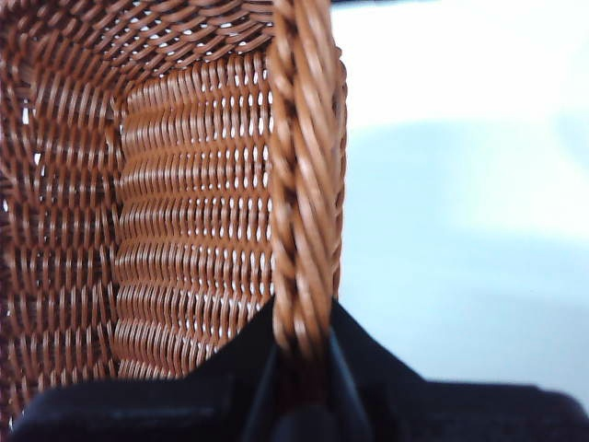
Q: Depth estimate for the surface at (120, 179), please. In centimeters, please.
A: 25.8 cm.
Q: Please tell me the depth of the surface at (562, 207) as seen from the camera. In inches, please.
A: 11.8 in.
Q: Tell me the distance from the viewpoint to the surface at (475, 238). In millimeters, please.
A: 314 mm.
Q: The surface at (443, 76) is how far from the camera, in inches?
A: 15.1 in.
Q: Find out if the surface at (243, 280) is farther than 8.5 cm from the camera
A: Yes.
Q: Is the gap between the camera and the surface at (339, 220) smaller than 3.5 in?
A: No.
